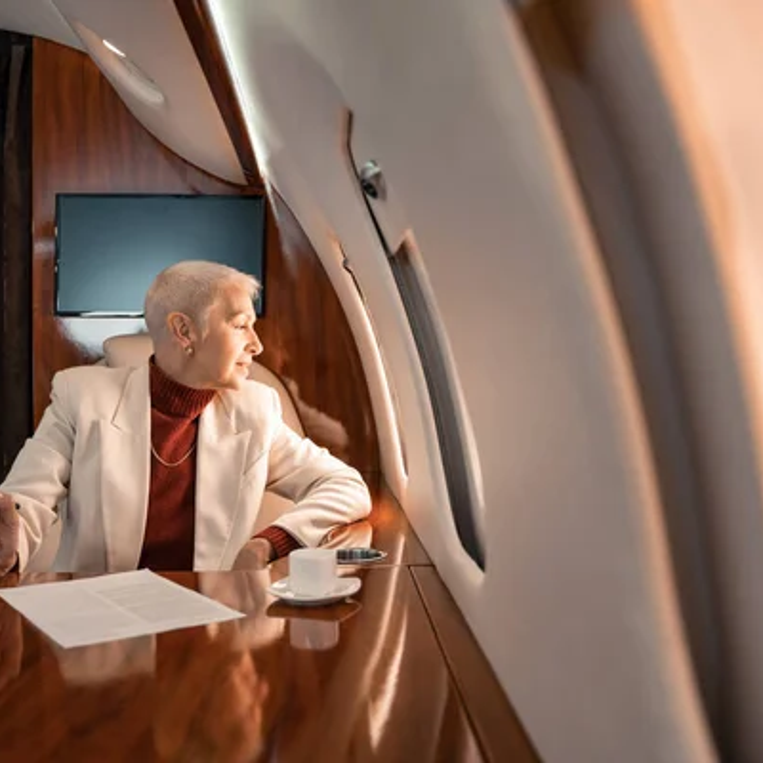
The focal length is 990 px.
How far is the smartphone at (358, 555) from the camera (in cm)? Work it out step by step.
Edges: (336, 555), (386, 555)
Real size parallel to the image plane ≈ 10.1 cm
Apparent size = 386 - 336 = 50 px
Depth = focal length · real size / apparent size = 990 · 10.1 / 50 = 200.0 cm
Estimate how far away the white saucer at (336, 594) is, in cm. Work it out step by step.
Edges: (268, 591), (361, 588)
Real size parallel to the image plane ≈ 15.2 cm
Apparent size = √((361 - 268)² + (591 - 588)²) = 93 px
Depth = focal length · real size / apparent size = 990 · 15.2 / 93 = 161.8 cm
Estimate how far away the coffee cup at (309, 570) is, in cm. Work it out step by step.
Edges: (288, 574), (337, 574)
Real size parallel to the image plane ≈ 8.1 cm
Apparent size = 337 - 288 = 49 px
Depth = focal length · real size / apparent size = 990 · 8.1 / 49 = 163.7 cm
